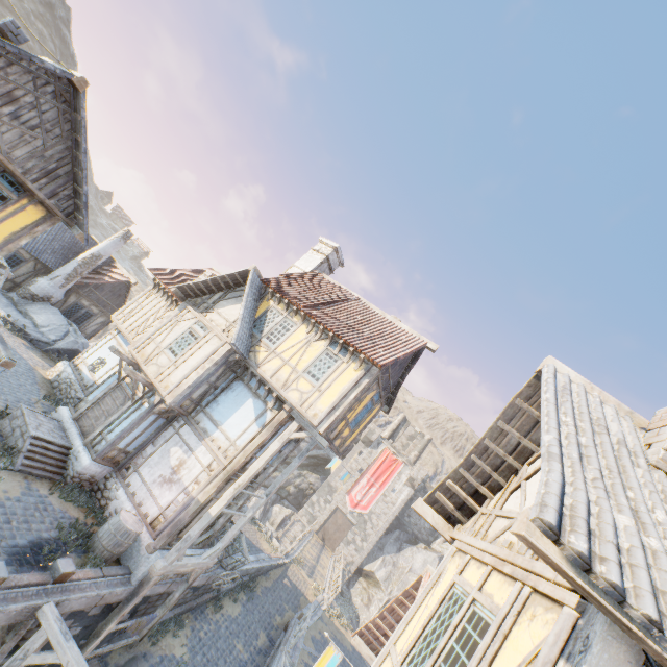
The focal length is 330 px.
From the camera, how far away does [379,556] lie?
39781 mm

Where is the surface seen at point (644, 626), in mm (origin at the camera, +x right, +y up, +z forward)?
(2064, -1947, 2213)

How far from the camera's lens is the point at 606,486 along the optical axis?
3387 millimetres

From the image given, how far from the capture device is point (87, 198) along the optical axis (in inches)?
413

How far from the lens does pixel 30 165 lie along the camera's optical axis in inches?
380

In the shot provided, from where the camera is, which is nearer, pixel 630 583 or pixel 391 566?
pixel 630 583

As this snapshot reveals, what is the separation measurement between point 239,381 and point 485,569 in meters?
10.6

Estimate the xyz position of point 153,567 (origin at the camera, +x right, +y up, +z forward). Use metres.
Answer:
(-5.33, -6.93, 9.88)

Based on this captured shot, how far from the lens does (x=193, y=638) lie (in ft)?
44.1

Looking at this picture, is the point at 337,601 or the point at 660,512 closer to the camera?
the point at 660,512

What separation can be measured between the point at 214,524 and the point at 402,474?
3420 centimetres

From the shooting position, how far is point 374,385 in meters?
12.4

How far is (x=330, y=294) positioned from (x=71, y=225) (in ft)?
32.3

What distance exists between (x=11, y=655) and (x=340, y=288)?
1510 centimetres

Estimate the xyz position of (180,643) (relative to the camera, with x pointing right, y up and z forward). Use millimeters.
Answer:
(-5898, -11977, 12883)

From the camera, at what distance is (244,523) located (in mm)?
12883

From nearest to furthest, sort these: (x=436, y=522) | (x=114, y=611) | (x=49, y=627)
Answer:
1. (x=436, y=522)
2. (x=49, y=627)
3. (x=114, y=611)

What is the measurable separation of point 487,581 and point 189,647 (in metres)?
14.6

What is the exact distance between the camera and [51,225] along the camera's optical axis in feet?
36.0

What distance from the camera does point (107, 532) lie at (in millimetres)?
9727

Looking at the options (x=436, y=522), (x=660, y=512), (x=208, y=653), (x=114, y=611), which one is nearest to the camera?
(x=660, y=512)

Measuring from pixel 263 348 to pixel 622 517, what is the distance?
1156cm

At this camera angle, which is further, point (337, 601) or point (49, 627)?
point (337, 601)
